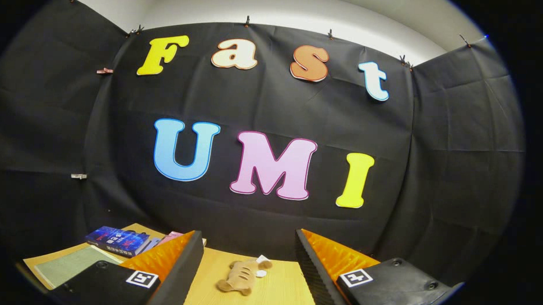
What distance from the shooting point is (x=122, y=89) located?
2.718ft

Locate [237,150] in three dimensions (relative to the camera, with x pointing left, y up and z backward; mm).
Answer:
(148, 12, -822)

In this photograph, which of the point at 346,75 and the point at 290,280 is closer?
the point at 290,280

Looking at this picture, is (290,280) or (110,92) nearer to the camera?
(290,280)

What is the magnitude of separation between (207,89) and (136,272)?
0.917 metres

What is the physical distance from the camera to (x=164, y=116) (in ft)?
2.709

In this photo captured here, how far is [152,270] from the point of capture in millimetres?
66

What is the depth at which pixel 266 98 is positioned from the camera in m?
0.837

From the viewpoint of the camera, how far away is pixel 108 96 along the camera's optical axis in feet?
2.725

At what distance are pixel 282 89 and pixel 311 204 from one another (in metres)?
0.620

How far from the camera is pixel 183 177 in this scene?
2.655ft

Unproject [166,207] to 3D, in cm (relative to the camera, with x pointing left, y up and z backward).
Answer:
(51.5, -31.5, -80.2)

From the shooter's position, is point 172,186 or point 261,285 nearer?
point 261,285

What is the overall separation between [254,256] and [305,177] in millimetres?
500

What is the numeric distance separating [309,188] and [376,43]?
1.153m

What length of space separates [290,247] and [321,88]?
89.0 cm

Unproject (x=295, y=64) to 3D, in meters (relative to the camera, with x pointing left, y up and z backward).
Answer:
(-0.130, 0.506, -0.858)

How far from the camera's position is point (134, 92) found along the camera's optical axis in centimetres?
83.0

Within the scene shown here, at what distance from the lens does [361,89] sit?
0.865 m

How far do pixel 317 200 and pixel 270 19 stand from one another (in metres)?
1.207

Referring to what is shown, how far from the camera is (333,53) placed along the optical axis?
874 mm
